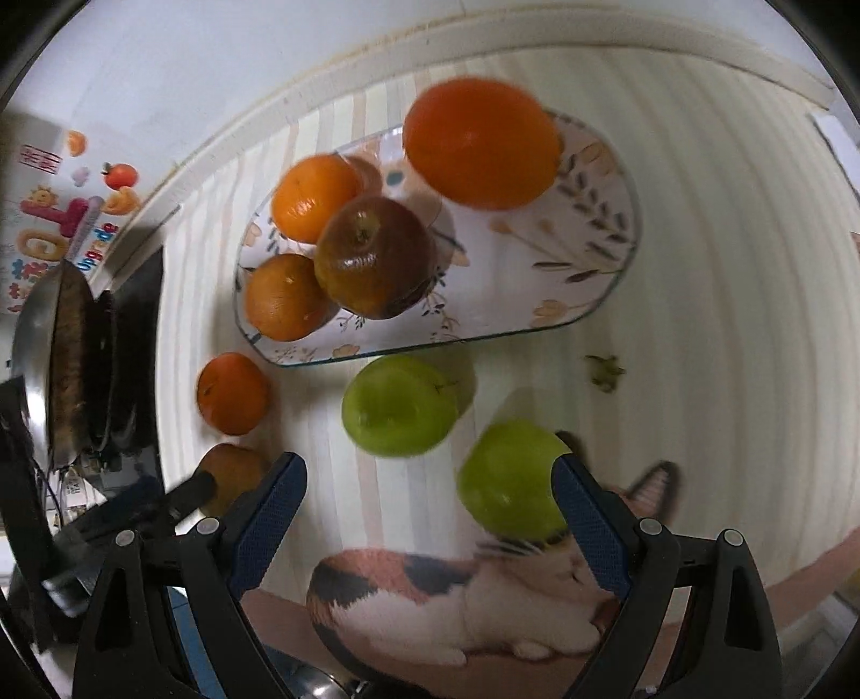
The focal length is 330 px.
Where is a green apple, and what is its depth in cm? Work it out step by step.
Pixel: (398, 408)
Edges: (356, 376), (441, 440)
Size in the image = √((441 − 356)² + (440 − 376)²) = 106 px
True size ≈ 5.2 cm
Distance from the camera = focal length × true size / size in the image = 330 × 5.2 / 106 = 16.2 cm
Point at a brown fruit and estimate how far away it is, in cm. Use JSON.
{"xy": [374, 261], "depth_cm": 14.6}
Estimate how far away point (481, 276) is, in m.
0.18
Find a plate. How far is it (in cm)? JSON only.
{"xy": [538, 265], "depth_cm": 17.0}
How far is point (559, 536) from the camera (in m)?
0.16
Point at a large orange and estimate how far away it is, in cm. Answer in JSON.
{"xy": [482, 142], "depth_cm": 12.2}
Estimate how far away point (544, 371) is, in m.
0.17
